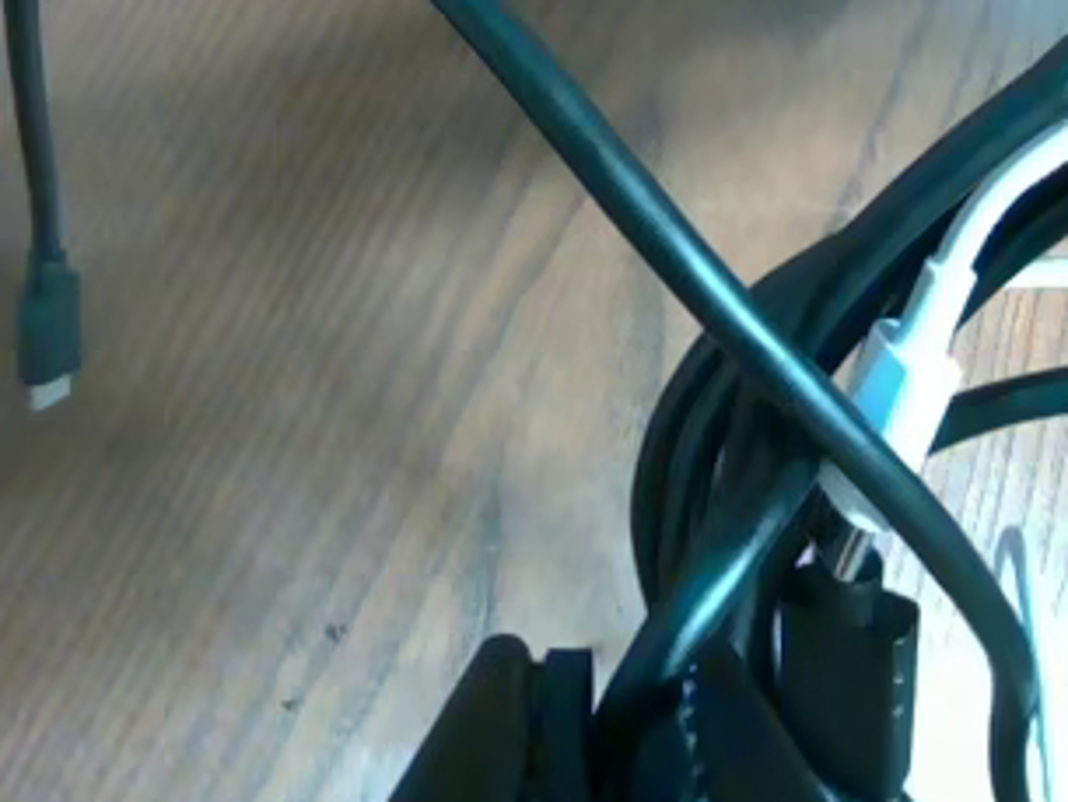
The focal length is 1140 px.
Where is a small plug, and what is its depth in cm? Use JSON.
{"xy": [47, 348], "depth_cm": 24.9}
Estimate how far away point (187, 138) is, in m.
0.274
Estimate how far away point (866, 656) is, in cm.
11.3
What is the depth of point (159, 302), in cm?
26.1
